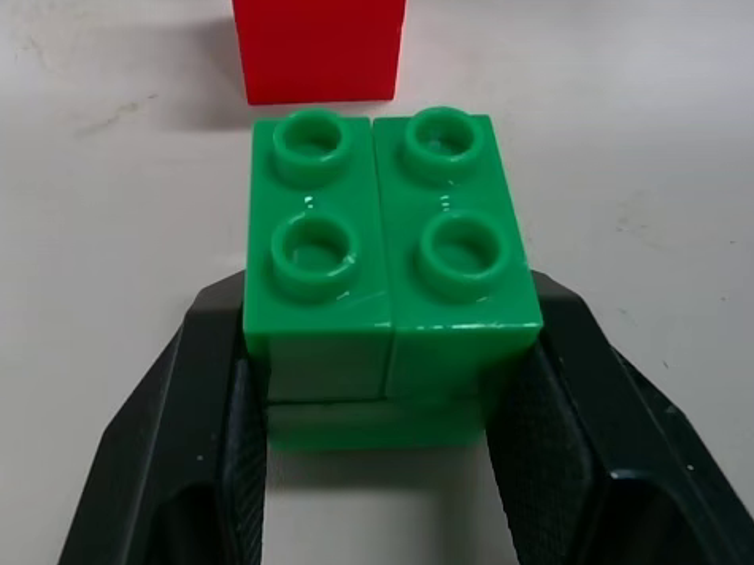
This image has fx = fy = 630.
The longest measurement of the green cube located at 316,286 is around 3.9 cm.
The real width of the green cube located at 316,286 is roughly 1.6 cm.
